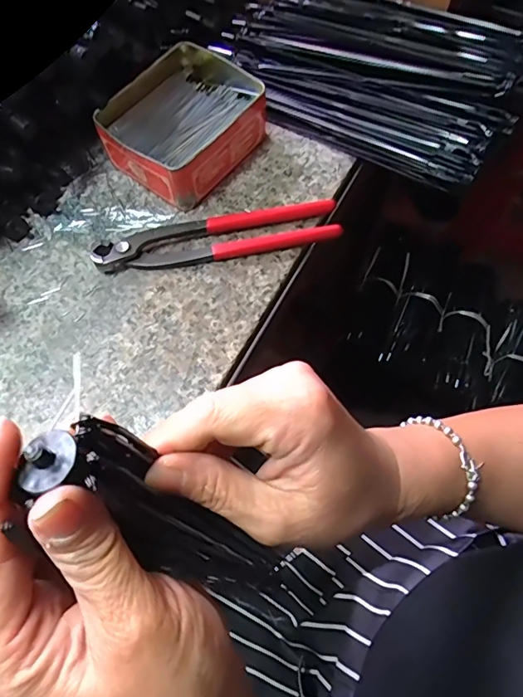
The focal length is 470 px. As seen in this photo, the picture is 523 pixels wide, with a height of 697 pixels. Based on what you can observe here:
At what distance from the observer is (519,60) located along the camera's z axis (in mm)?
385

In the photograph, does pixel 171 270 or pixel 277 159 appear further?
pixel 277 159

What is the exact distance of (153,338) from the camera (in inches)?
14.06

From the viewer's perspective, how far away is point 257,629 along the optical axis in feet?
1.498

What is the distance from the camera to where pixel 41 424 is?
33.4 centimetres

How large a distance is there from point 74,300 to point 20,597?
26.6 centimetres

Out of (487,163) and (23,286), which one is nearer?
(23,286)

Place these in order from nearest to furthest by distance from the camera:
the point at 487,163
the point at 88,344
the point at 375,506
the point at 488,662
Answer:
the point at 375,506 < the point at 488,662 < the point at 88,344 < the point at 487,163

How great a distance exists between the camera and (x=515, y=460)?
0.257m

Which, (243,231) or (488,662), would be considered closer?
(488,662)

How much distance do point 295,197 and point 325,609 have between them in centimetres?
36.2

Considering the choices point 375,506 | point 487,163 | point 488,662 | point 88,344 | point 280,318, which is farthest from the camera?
point 487,163

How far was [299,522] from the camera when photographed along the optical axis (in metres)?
0.184

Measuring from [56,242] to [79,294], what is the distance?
0.184 ft

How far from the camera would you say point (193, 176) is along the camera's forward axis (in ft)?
1.229

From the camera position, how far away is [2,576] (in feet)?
0.453

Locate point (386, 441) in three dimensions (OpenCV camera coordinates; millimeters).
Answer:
(62, 46, 234)

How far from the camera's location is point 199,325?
0.361 m

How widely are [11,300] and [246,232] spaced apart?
0.637 ft

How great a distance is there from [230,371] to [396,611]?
0.218 m

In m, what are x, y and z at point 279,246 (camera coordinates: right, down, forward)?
(0.014, -0.083, 0.382)

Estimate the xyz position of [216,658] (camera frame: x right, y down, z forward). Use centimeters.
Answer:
(-1.5, 10.1, 15.5)

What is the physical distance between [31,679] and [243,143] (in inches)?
15.26
